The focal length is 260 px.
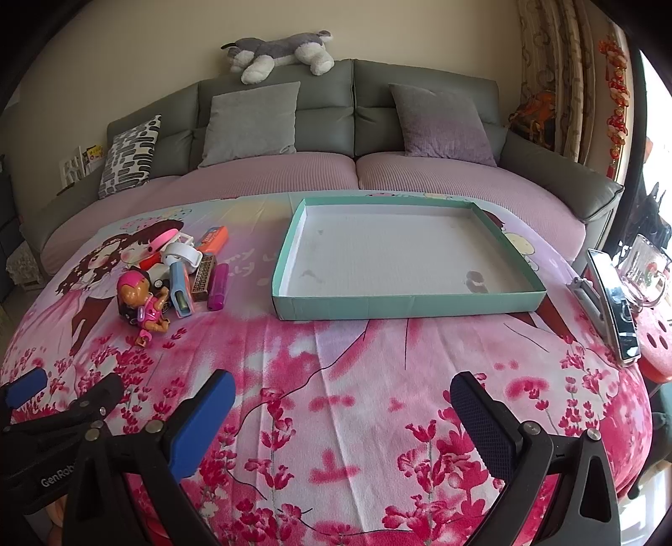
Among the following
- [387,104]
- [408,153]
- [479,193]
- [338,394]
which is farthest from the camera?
[387,104]

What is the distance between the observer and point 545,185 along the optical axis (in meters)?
0.696

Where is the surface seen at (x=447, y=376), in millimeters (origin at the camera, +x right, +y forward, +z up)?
(86, 190, -64)

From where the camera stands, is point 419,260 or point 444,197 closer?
point 419,260

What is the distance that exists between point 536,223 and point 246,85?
127.4 cm

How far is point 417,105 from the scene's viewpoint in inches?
31.03

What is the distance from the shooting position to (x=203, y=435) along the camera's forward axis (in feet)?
0.246

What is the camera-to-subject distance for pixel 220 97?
0.802 metres

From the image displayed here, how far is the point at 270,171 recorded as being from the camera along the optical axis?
0.655 meters

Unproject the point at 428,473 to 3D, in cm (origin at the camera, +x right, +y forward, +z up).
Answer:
(5.7, 13.2, -11.4)

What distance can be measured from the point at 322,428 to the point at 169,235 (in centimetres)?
35.7

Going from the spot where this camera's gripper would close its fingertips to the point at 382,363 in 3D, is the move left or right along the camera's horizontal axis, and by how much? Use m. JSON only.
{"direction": "right", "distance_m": 0.033}

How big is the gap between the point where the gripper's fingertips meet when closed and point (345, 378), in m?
0.069

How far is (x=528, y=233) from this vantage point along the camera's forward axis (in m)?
0.369

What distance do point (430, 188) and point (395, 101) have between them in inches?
23.95

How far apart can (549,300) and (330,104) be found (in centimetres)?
113.9

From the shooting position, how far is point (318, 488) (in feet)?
0.416

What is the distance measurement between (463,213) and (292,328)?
347 mm

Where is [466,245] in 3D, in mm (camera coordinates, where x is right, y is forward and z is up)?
(179, 332, 73)

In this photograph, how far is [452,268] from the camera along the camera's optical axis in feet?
0.962

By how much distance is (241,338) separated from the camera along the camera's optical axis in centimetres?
22.3

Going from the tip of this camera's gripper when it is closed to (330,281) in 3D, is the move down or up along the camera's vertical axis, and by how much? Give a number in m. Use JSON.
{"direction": "up", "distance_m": 0.054}

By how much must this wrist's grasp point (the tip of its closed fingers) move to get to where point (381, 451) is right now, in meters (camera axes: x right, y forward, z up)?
(0.025, 0.017, -0.065)

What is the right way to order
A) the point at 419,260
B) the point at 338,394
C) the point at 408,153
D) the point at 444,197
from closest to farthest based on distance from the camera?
the point at 338,394, the point at 419,260, the point at 444,197, the point at 408,153

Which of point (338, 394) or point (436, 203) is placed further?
point (436, 203)

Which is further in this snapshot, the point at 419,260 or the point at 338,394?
the point at 419,260

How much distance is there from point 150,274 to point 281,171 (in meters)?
0.515
